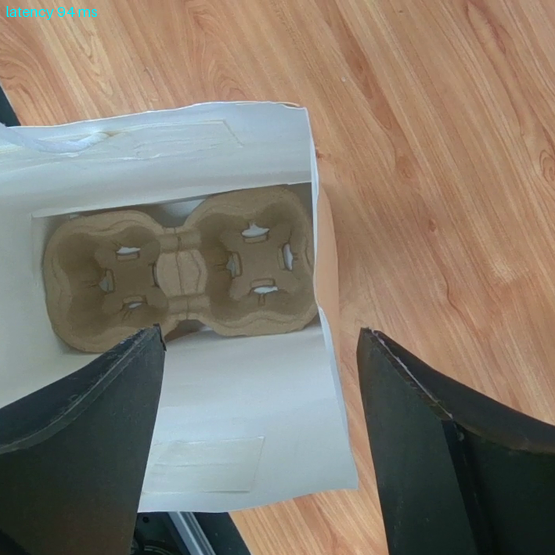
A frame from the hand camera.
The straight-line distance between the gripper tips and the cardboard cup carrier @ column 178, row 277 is 249 millimetres.
